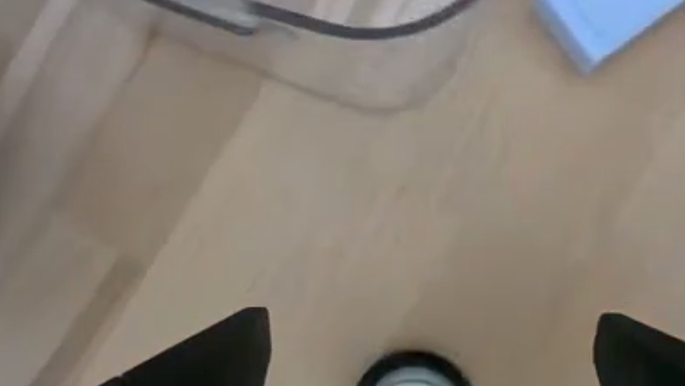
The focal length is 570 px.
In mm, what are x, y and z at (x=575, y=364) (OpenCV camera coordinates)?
(86, 63, 201)

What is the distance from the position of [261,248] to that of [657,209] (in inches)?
5.88

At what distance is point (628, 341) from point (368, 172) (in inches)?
5.43

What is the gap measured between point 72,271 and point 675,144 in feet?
0.775

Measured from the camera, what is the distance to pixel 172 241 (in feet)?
0.733

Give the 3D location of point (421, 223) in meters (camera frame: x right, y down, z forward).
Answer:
(0.030, 0.012, 0.213)

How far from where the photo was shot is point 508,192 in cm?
21.1

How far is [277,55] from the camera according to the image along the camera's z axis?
226 mm

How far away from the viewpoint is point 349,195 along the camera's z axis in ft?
0.713

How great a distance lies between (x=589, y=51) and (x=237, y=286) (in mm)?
154

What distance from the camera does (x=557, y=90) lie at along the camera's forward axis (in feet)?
0.697

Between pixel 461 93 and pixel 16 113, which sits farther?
pixel 16 113

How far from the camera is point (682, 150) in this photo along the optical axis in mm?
205

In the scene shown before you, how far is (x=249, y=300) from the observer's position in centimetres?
21.7

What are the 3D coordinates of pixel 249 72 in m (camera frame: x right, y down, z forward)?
(-0.036, -0.046, 0.227)

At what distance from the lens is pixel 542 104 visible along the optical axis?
21.3 centimetres

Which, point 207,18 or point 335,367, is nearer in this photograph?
point 335,367

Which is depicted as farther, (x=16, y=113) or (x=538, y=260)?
(x=16, y=113)

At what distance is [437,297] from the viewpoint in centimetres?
20.9

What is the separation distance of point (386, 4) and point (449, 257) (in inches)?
3.94

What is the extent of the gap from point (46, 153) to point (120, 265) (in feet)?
0.178
